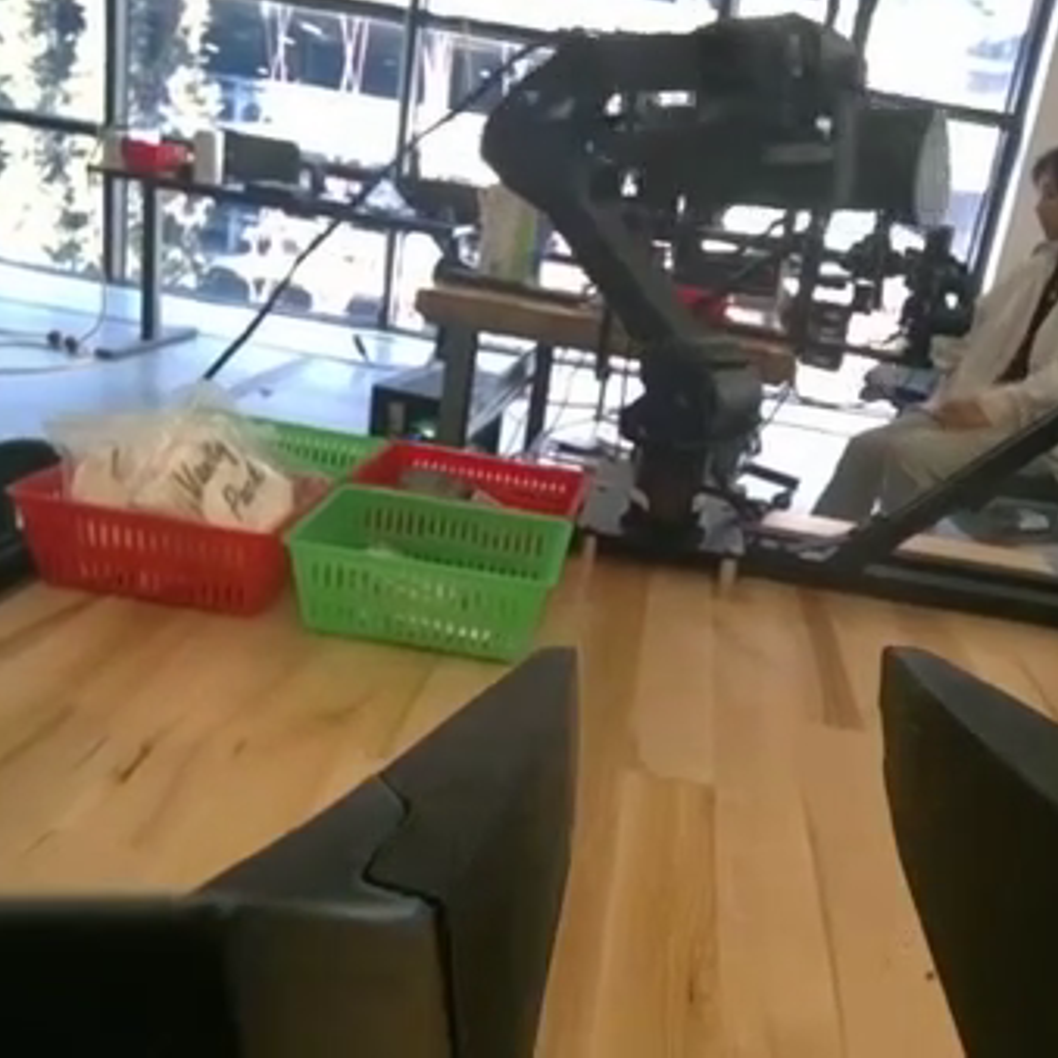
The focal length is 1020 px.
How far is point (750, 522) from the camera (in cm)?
80.1
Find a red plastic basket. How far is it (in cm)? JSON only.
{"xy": [510, 479], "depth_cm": 76.4}
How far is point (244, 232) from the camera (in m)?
4.21
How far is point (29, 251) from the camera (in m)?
4.30
